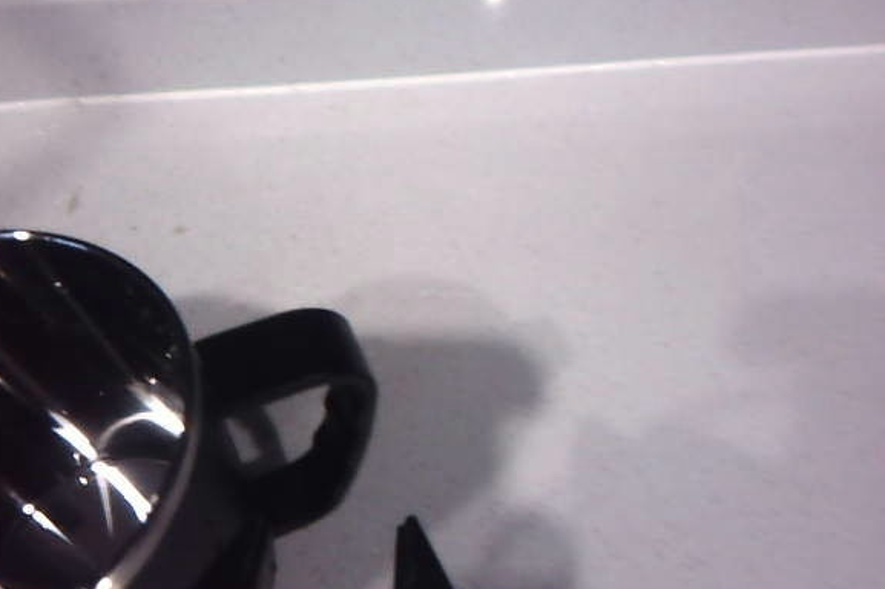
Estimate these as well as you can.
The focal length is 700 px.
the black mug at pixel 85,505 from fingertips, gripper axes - Left: 7.7 cm, down: 6.8 cm, forward: 6.3 cm.
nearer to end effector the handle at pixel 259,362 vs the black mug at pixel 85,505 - The handle.
